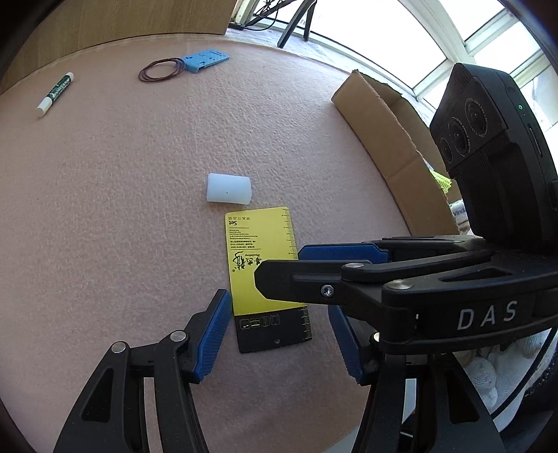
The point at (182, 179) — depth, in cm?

13.8

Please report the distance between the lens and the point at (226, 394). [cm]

10.2

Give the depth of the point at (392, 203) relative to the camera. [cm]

23.8

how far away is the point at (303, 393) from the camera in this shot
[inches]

4.7

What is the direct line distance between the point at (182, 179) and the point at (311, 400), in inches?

7.3

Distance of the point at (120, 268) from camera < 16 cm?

yes

